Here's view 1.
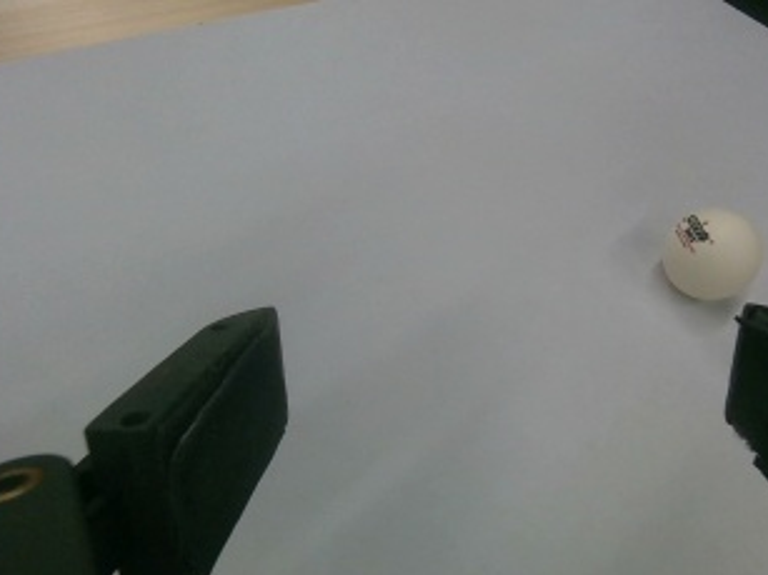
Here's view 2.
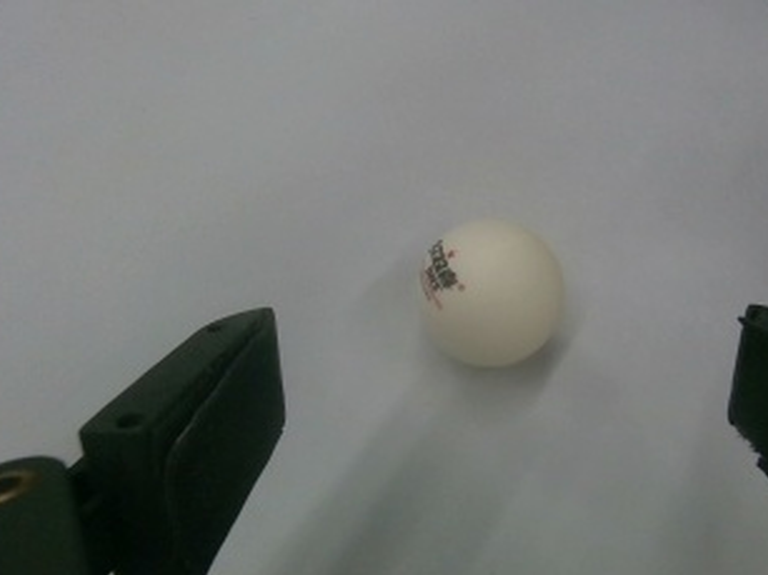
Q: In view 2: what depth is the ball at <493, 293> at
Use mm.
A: 131
